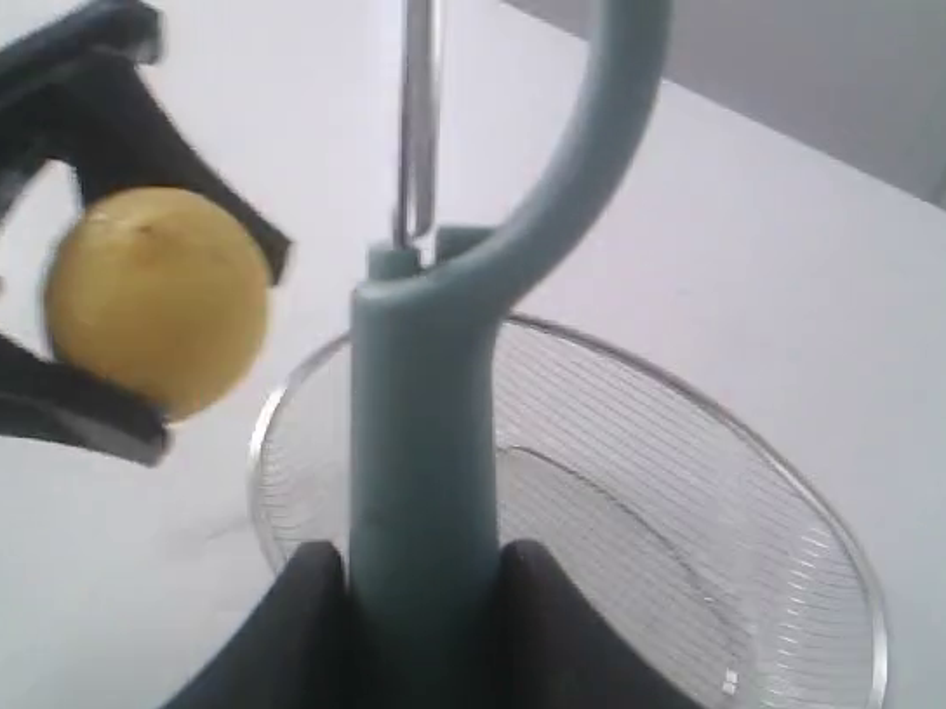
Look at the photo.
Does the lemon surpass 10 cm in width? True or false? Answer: False.
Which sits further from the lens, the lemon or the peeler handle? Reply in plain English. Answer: My answer is the lemon.
